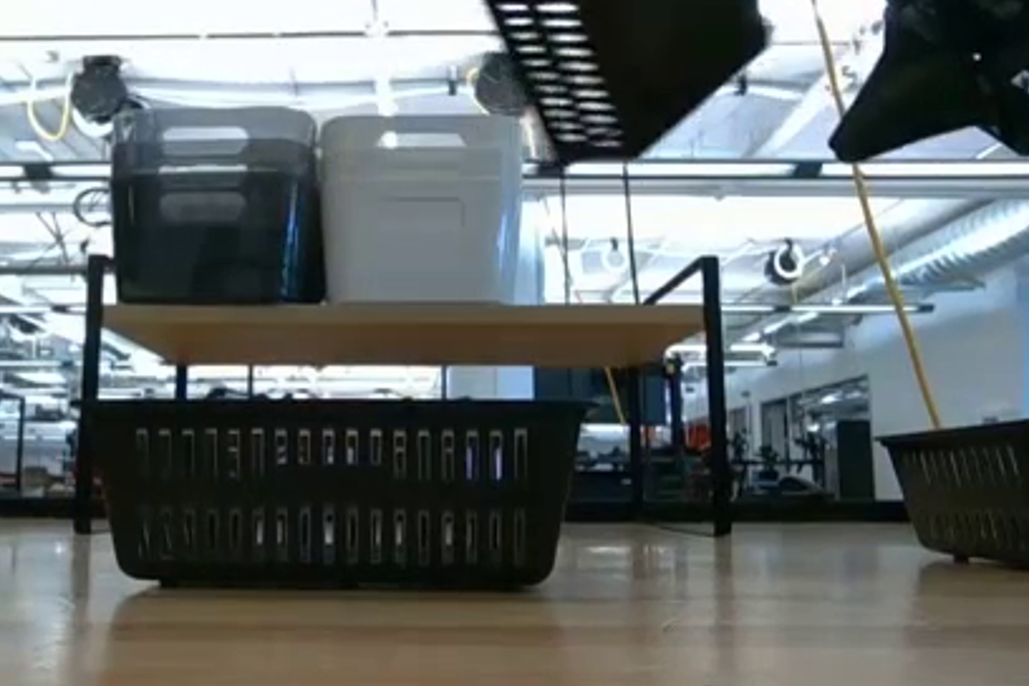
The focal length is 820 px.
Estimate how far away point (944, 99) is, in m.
0.476
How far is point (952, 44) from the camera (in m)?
0.435
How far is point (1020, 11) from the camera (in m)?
0.432
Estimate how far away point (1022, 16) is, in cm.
43.4
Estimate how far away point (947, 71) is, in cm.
44.9
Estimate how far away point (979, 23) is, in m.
0.439
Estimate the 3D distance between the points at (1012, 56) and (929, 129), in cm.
5.4
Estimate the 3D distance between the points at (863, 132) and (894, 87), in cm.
2.8
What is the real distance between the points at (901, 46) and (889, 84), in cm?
2.3
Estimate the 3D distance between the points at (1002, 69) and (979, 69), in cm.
1.1
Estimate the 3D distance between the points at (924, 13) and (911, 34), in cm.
1.6
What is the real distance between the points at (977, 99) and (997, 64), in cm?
2.3
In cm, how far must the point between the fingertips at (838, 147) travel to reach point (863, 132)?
1.8
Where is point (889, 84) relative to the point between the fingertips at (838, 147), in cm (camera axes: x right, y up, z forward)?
1.4, 2.7, -3.0
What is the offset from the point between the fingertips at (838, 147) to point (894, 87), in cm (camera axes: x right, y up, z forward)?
1.4, 2.4, -3.5
